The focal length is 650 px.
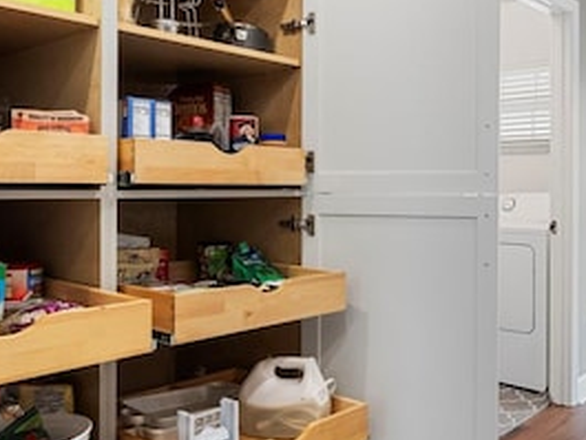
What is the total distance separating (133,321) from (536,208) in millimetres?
2706

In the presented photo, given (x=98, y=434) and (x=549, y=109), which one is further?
(x=549, y=109)

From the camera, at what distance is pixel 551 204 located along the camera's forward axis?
314 cm

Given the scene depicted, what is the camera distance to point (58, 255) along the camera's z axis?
1.65m

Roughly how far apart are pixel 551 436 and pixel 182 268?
1.89m

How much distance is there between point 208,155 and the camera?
159 centimetres

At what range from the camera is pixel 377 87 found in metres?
1.73

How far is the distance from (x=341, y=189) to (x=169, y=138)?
47 centimetres

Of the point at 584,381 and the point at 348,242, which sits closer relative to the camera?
the point at 348,242

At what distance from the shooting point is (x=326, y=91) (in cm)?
181

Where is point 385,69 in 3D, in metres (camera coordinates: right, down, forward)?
(0.25, -0.40, 1.71)

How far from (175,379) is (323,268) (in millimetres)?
606

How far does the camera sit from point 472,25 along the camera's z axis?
1.57m

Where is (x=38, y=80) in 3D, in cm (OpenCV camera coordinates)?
(-58, -34, 168)

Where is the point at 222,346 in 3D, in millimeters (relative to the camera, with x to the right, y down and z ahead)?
(-200, 389, 2145)

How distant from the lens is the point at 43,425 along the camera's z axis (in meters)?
1.55

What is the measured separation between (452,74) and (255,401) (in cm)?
95

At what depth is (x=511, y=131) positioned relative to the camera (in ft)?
11.8

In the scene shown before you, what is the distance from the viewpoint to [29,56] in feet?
5.61

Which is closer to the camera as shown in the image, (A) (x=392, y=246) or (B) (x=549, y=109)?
(A) (x=392, y=246)

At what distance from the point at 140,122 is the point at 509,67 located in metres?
2.74
